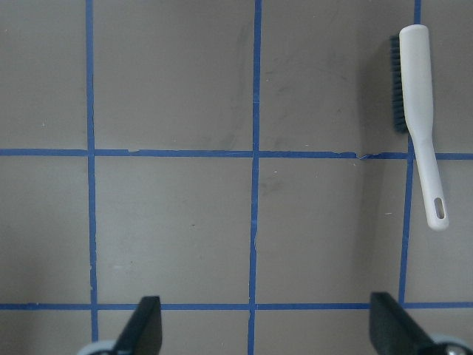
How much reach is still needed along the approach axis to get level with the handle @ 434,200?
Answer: 29.1 cm.
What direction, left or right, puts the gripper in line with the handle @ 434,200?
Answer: Right.
